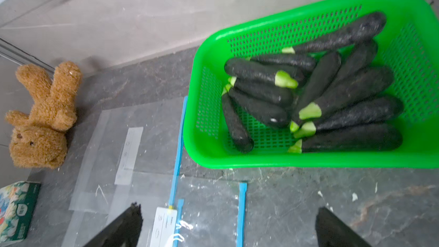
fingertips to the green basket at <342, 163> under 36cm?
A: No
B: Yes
B
